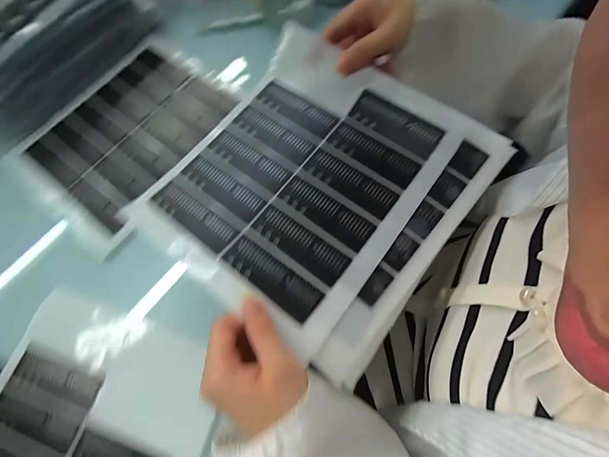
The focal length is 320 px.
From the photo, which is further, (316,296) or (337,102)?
(337,102)

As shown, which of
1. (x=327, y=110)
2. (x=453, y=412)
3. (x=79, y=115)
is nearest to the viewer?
(x=453, y=412)

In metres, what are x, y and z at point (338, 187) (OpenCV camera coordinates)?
(0.033, -0.040, 0.306)

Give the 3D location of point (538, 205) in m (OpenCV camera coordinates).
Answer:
(0.190, -0.018, 0.258)

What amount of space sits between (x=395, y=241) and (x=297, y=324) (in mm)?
112

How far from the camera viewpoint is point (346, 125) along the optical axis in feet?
1.073

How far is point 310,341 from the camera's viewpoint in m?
0.254

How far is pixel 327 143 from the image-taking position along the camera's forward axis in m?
0.321

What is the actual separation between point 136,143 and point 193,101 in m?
0.092

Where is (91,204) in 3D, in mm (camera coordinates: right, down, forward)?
(-258, -29, 385)

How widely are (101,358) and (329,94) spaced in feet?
1.164

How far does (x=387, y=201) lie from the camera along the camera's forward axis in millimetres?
296

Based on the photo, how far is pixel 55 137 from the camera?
41.9cm

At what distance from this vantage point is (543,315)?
0.207 metres

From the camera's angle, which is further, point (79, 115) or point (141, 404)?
point (79, 115)

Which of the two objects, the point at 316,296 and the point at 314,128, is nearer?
the point at 316,296

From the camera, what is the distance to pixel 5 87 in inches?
15.67

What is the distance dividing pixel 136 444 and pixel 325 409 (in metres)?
0.189

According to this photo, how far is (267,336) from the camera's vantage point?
235 mm

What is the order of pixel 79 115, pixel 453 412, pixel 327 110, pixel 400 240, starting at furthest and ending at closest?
pixel 79 115
pixel 327 110
pixel 400 240
pixel 453 412

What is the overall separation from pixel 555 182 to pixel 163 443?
39.7cm

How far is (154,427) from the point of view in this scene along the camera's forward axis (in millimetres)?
293

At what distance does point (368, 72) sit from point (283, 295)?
0.788ft
